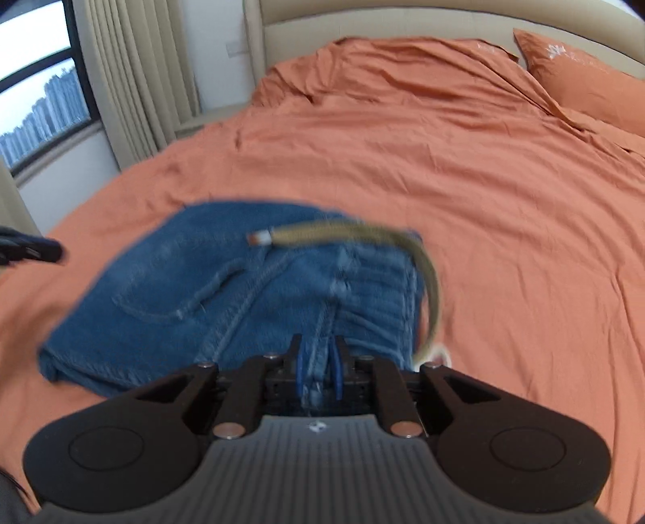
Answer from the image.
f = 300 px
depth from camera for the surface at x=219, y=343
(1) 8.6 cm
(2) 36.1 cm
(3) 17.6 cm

3

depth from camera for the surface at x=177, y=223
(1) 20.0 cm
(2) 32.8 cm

2

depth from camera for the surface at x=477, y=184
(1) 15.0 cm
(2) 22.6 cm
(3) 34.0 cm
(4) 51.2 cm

3

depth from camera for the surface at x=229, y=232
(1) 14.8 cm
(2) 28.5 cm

2

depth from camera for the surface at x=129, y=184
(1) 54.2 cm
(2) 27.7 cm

1

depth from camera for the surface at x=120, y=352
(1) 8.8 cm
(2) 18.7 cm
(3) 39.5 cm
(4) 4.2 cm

2

